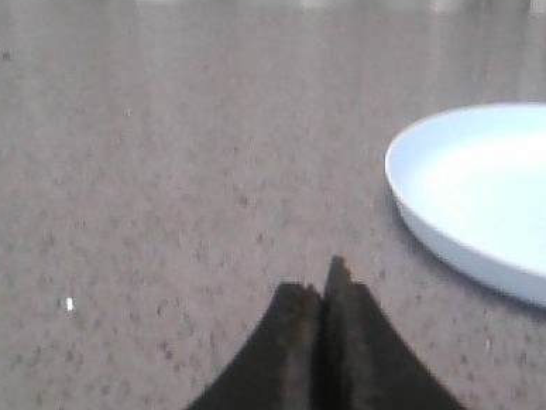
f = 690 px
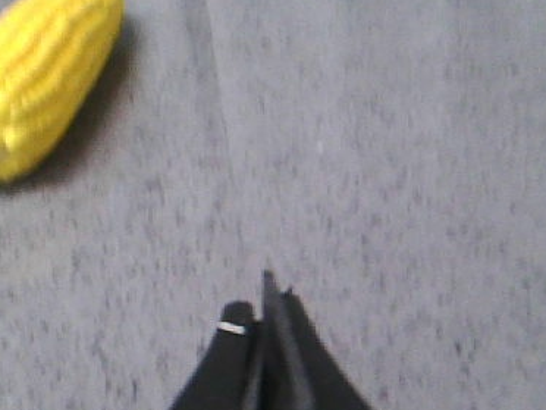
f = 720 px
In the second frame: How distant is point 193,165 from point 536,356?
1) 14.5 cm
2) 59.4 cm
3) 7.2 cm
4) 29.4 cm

1) 14.5 cm

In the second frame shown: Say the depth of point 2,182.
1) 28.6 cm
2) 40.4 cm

1) 28.6 cm

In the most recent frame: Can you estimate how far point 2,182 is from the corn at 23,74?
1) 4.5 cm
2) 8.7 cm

1) 4.5 cm

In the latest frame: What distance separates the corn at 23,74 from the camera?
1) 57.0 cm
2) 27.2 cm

2) 27.2 cm

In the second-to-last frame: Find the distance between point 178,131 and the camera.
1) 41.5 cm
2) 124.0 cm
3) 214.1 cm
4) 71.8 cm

1) 41.5 cm

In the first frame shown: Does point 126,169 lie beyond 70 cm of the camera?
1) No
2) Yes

1) No

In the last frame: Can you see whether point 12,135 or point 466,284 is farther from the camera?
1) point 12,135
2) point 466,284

1) point 12,135

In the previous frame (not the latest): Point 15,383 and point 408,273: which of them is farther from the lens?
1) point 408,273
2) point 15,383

1) point 408,273

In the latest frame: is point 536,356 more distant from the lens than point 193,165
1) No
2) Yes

1) No

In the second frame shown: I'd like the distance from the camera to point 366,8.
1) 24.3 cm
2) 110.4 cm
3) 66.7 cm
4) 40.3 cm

4) 40.3 cm

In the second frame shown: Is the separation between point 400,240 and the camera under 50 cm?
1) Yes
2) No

1) Yes

